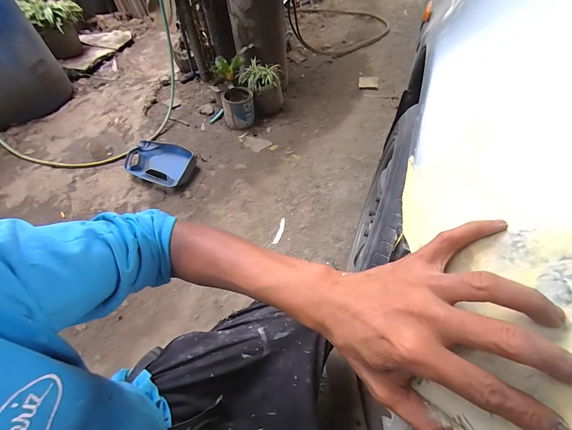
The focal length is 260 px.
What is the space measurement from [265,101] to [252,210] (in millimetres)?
636

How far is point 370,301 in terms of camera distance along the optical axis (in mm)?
189

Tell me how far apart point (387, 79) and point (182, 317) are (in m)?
1.666

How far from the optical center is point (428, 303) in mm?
164

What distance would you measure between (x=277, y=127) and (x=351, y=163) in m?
0.443

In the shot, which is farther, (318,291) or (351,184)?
(351,184)

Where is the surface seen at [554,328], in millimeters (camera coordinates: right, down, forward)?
(159, 67, 157)

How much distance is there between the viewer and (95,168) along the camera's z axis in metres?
1.241

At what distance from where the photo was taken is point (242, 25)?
1235 millimetres

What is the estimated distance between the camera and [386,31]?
201.7 cm

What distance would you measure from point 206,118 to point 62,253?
1349 millimetres

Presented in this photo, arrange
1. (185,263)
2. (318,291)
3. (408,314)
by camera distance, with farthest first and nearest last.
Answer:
1. (185,263)
2. (318,291)
3. (408,314)

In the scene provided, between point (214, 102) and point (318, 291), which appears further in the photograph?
point (214, 102)

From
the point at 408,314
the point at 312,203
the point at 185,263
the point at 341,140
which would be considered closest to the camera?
the point at 408,314

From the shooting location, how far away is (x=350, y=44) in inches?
76.26

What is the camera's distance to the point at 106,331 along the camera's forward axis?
2.677ft

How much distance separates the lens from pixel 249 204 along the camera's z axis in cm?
108.4

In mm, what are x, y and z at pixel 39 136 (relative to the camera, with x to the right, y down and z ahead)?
(-1313, -416, 1389)

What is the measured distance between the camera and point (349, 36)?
80.81 inches

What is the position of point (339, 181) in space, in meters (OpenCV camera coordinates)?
(0.234, -0.148, 1.149)

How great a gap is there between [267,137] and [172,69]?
98.2cm

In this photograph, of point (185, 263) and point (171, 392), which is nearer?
point (185, 263)

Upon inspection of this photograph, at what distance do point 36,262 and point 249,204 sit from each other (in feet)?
2.878
